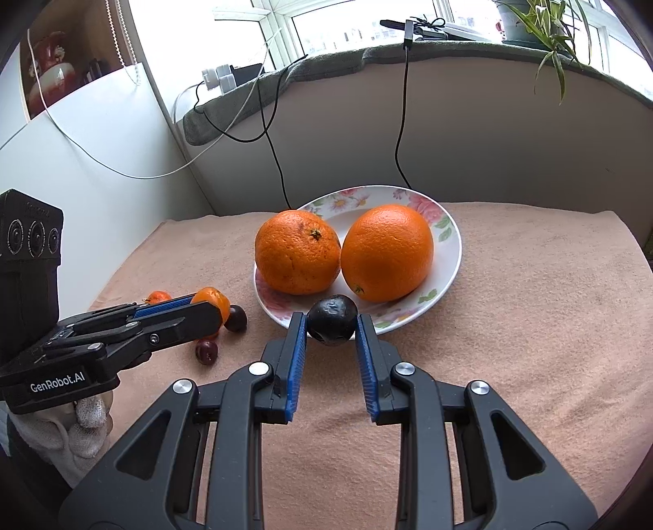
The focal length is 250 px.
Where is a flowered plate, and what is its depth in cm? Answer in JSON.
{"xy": [338, 208], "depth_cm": 27.0}
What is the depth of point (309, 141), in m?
0.399
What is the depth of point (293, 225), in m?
0.183
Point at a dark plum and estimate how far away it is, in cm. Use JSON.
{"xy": [332, 317], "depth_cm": 11.1}
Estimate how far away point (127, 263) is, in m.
0.387
